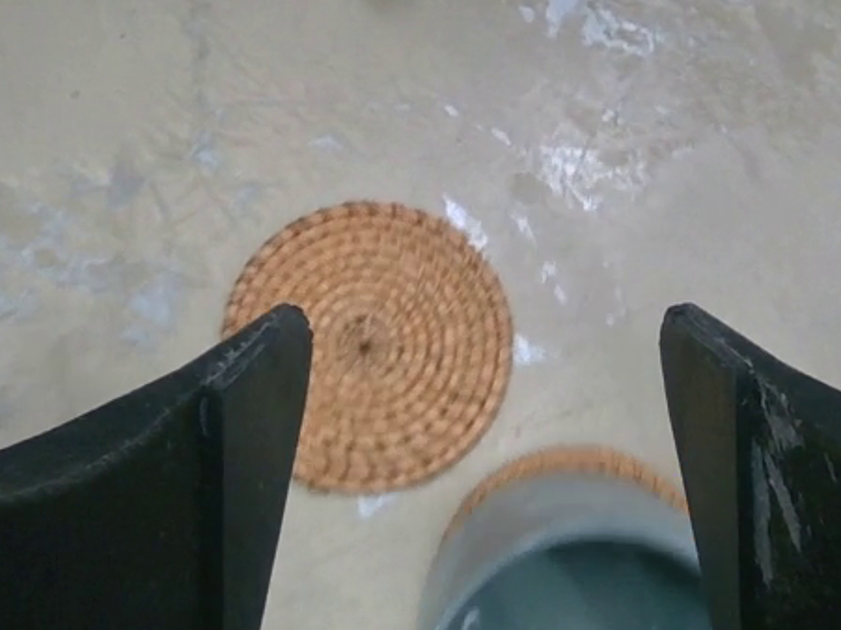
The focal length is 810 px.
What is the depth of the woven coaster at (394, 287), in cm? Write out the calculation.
True size ≈ 10.7 cm
Edge pixels: (314, 213), (442, 470)
Apparent size = sqrt((442 - 314)^2 + (470 - 213)^2) = 287 px
Distance = focal length * true size / apparent size = 810 * 10.7 / 287 = 30.2 cm
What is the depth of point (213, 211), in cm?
31.5
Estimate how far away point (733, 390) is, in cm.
10.7
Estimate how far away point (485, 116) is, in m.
0.324
